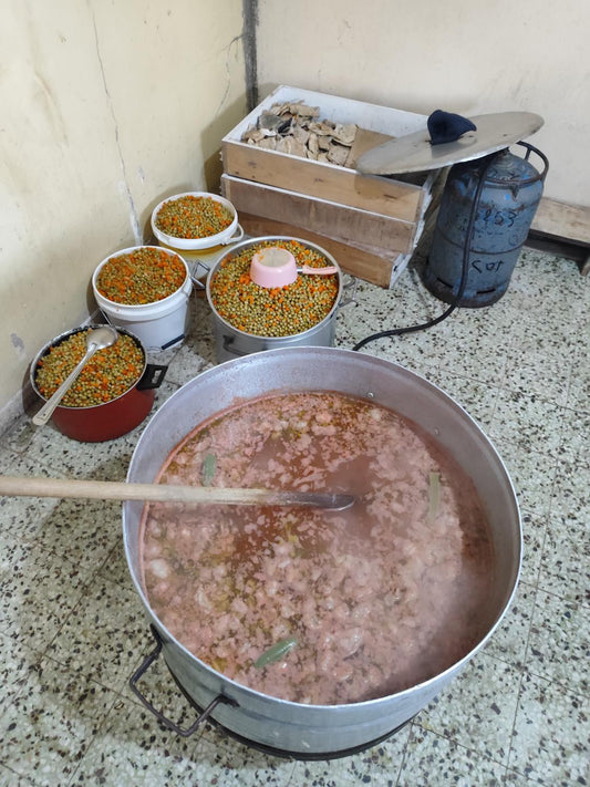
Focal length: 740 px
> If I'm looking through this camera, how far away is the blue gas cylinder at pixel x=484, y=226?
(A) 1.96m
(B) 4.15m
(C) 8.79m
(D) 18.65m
A
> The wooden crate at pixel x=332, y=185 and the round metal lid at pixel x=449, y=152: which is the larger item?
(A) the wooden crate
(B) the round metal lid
A
